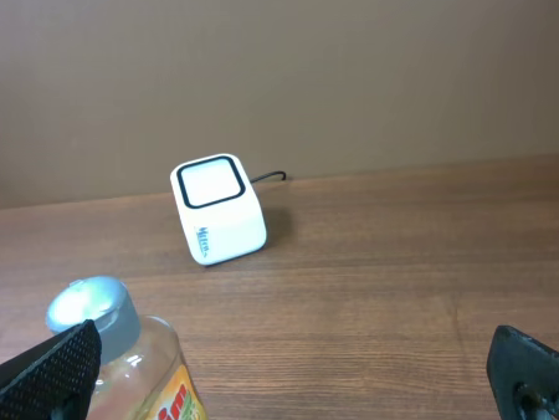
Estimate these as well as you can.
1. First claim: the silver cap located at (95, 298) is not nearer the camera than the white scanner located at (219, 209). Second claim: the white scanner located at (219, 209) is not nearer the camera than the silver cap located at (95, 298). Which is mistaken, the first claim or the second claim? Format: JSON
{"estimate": "the first claim"}
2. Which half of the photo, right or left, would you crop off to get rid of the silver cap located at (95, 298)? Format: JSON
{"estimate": "left"}
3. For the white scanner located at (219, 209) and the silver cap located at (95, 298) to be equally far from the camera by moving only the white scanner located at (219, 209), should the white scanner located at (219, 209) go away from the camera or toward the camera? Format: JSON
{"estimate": "toward the camera"}
